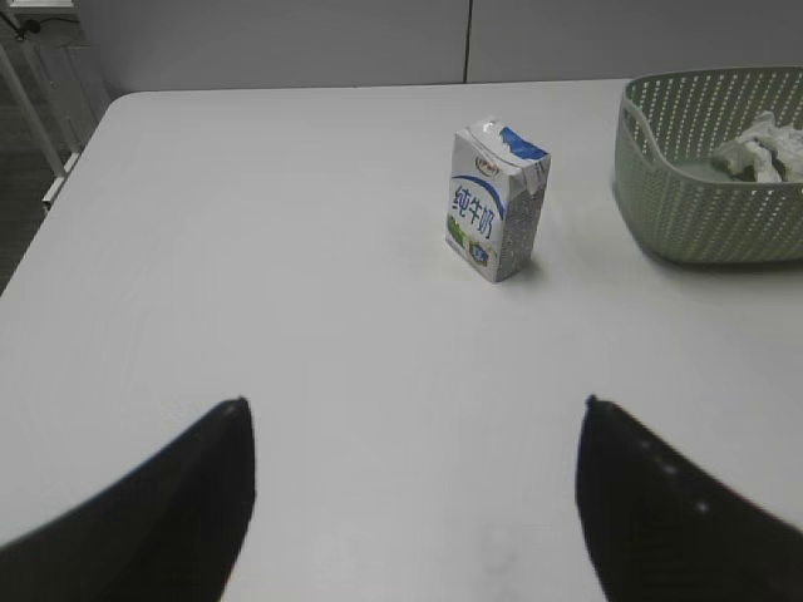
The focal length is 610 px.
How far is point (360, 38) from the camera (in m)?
0.694
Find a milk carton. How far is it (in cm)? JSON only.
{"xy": [499, 172], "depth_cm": 42.6}
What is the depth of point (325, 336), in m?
0.452
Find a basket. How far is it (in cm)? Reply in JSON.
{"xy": [693, 218], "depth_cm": 44.9}
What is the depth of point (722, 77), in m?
0.526
